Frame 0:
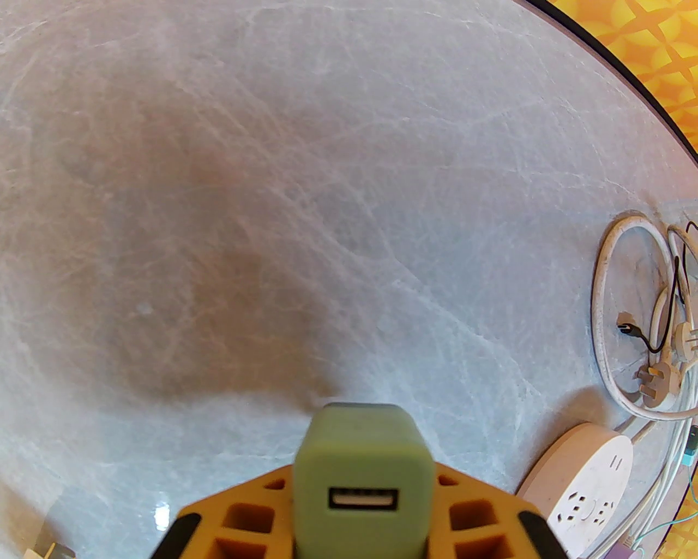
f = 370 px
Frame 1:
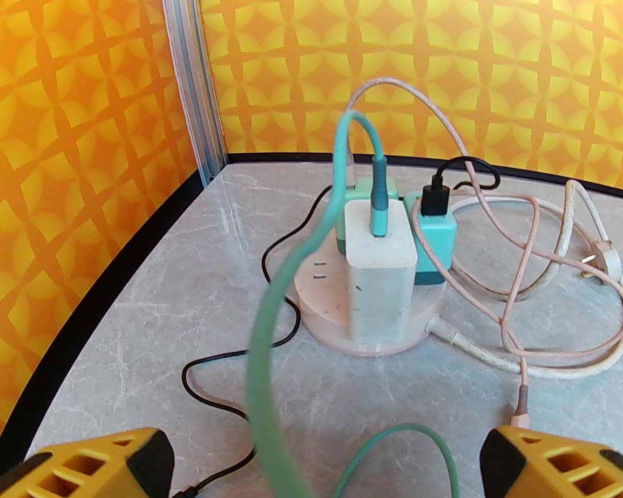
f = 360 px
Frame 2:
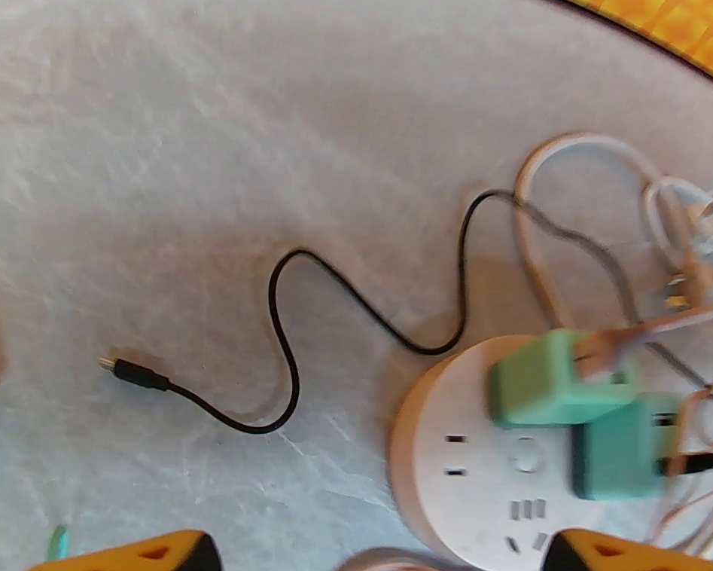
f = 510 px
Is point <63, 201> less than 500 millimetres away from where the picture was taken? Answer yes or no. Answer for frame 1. Yes
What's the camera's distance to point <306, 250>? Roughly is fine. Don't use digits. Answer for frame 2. Two hundred twenty-three millimetres
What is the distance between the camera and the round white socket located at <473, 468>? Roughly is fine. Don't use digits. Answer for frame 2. One hundred seventy-nine millimetres
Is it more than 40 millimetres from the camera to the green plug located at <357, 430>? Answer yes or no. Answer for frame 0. Yes
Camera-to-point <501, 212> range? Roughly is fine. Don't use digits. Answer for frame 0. One hundred forty-nine millimetres
